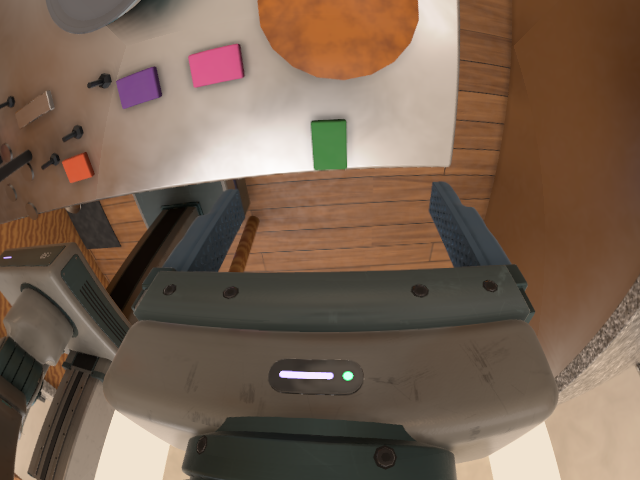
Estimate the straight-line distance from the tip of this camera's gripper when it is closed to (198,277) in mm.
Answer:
99

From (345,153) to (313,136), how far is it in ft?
0.103

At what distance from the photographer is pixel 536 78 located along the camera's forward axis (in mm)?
725

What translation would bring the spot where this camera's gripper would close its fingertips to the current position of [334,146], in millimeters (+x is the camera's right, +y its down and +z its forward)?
(4, -56, 73)

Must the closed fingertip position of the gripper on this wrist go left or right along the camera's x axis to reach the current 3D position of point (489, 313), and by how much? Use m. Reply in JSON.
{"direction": "right", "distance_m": 0.033}

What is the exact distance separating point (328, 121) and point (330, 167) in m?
0.042

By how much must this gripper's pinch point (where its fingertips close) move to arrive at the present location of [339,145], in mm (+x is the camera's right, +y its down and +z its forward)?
(8, -57, 72)

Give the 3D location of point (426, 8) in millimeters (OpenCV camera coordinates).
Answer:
(85, -184, 165)

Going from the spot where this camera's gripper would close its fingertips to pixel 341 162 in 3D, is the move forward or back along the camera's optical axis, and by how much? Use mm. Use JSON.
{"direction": "forward", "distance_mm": 82}

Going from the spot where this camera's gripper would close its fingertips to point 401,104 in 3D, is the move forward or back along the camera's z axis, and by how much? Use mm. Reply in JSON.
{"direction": "forward", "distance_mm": 56}

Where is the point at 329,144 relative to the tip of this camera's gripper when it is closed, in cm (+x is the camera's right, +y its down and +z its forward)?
(0.0, -5.7, 7.2)

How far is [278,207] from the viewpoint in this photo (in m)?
1.310

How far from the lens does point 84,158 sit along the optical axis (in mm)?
231

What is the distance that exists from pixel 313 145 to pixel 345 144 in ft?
0.089

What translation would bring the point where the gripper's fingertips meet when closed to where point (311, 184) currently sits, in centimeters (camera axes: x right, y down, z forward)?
(-4.6, -21.9, 107.6)

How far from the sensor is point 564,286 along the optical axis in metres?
0.727

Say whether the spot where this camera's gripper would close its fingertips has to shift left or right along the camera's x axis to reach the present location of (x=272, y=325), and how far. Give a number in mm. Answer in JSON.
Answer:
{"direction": "left", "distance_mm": 20}

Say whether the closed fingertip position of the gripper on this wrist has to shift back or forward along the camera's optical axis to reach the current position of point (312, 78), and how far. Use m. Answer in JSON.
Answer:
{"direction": "forward", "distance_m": 0.045}

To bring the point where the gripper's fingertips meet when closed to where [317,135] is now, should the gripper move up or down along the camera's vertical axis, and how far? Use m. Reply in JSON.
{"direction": "up", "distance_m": 0.064}

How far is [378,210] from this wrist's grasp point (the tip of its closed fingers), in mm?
1188
